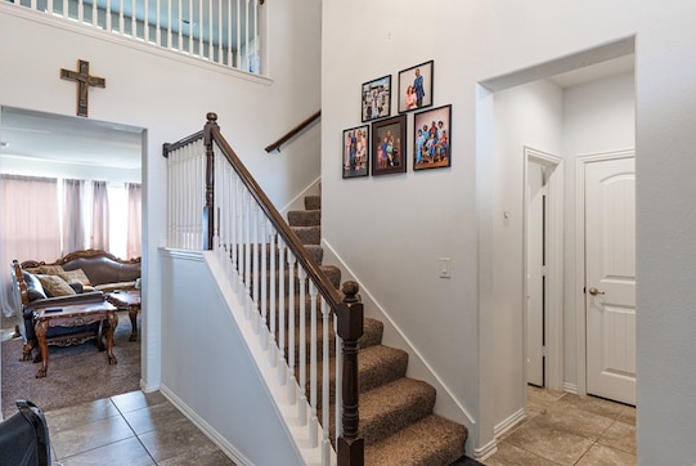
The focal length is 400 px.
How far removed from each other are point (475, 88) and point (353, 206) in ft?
4.29

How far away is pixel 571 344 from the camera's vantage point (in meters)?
3.52

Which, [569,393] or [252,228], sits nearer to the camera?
[252,228]

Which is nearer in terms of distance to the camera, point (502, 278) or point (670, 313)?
point (670, 313)

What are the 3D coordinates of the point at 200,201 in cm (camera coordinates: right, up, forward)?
(-115, 25, 312)

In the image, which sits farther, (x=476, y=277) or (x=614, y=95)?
(x=614, y=95)

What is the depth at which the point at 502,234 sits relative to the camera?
9.33ft

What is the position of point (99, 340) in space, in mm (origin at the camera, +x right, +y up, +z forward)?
(-3039, -1316, 4995)

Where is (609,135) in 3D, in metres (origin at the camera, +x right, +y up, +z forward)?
(2.26, 0.84, 3.32)

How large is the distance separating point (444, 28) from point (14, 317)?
8.12 metres

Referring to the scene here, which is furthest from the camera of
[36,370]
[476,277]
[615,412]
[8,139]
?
[8,139]

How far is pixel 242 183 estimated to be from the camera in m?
2.59

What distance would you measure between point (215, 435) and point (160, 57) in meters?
3.14

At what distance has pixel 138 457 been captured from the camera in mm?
2544

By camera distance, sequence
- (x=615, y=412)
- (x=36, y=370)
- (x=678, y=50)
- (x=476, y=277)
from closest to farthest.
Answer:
(x=678, y=50) → (x=476, y=277) → (x=615, y=412) → (x=36, y=370)

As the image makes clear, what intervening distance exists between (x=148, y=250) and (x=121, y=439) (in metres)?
1.50

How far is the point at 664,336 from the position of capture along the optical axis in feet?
5.69

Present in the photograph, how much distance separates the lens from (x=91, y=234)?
7.89 meters

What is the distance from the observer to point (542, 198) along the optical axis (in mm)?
3653

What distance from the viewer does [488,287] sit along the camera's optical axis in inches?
97.9

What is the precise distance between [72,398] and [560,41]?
176 inches

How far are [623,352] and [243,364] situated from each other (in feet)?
10.1

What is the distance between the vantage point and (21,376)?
4.03 meters
